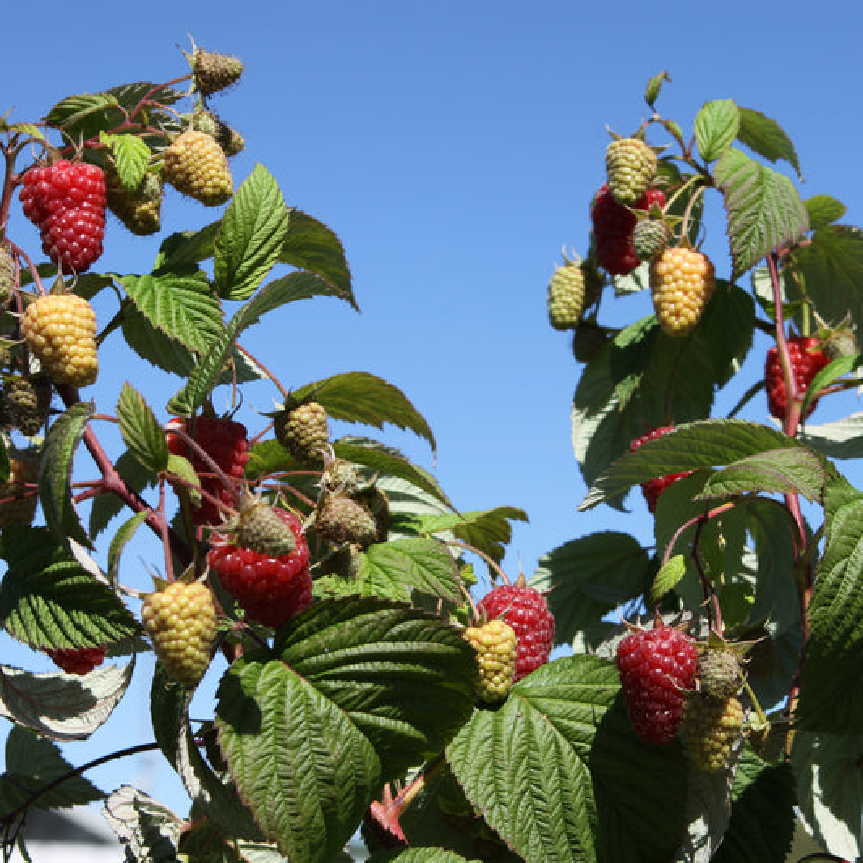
distance from the green leaf near <687, 454> to the unripe green raspberry near <182, 629> is roughly 6 inches
Seen from the camera, the serrated green leaf near <386, 672> lies at a depth of 16 inches.
Measured from the camera, the green leaf near <687, 454> sits behind the unripe yellow raspberry near <62, 337> by 3 inches.
The z-distance from the camera to the single raspberry near <656, 679> is 16 inches.
Relative to the camera, the unripe green raspberry near <182, 629> sits at a depth of 14 inches.
From the lens, pixel <756, 203> is about 22 inches away.
The straight-line distance between the unripe yellow raspberry near <62, 337> and pixel <214, 187> is 3 inches.
